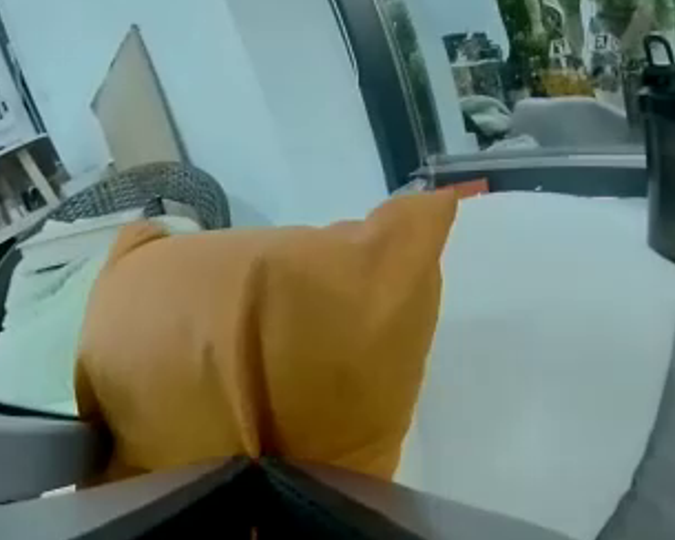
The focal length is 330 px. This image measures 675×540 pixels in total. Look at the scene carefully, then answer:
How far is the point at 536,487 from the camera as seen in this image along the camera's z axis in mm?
215

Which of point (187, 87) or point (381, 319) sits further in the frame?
point (187, 87)

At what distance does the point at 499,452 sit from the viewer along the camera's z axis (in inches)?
9.02

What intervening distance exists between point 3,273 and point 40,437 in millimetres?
699

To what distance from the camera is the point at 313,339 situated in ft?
0.363

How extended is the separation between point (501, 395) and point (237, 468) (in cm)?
21.2

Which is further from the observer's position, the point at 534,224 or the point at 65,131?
the point at 65,131

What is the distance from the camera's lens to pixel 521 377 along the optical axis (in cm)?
23.2

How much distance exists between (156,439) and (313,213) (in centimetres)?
50.4

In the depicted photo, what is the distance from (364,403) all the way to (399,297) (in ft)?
0.130

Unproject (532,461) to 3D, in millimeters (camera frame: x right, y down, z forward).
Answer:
(151, 137, 219)

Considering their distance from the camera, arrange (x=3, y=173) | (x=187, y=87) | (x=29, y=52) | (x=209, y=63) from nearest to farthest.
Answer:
(x=209, y=63)
(x=187, y=87)
(x=3, y=173)
(x=29, y=52)

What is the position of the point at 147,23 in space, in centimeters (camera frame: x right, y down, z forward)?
(-37.8, -54.7, 55.3)

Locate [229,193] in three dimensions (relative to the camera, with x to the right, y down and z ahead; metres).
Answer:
(-0.231, -0.170, 0.691)

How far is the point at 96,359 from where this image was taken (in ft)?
0.374

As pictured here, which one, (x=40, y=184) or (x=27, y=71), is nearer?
(x=40, y=184)

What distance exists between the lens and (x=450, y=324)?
25.8 centimetres

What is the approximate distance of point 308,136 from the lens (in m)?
0.556

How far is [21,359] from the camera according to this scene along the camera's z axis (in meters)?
0.312

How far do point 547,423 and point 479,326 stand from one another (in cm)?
8.8

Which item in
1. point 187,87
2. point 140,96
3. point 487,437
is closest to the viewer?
point 487,437

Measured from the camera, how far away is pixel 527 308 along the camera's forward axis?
242 mm

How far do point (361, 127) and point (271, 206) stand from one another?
24.5 cm
